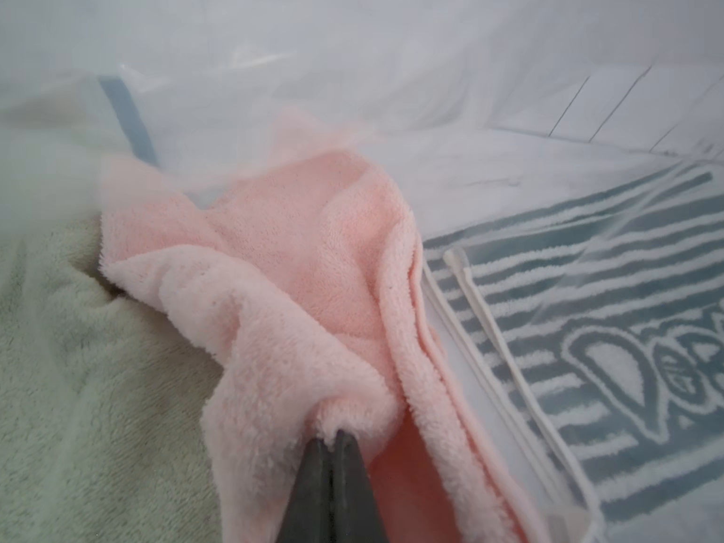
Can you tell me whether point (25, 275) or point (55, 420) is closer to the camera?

point (55, 420)

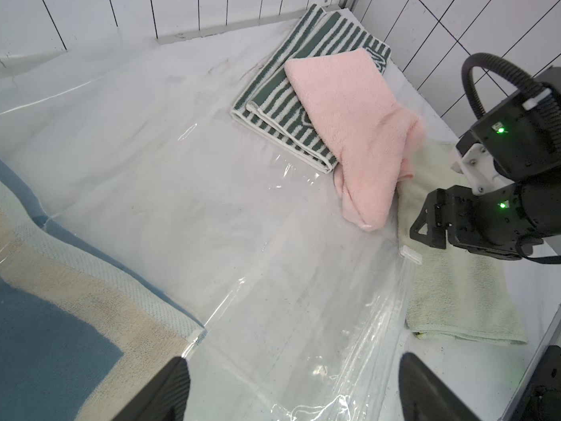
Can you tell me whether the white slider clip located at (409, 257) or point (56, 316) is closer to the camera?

point (56, 316)

